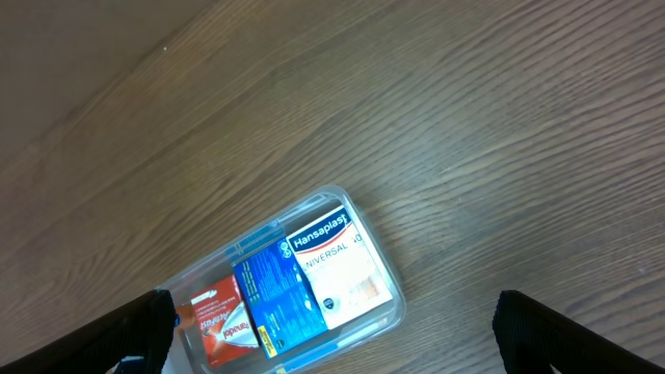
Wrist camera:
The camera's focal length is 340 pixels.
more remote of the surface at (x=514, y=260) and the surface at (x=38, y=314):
surface at (x=38, y=314)
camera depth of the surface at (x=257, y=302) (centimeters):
37.9
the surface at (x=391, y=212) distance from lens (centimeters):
37.7
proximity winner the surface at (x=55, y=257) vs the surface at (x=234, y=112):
surface at (x=234, y=112)
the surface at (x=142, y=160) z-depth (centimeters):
50.7
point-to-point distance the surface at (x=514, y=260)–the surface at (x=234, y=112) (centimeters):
38.1
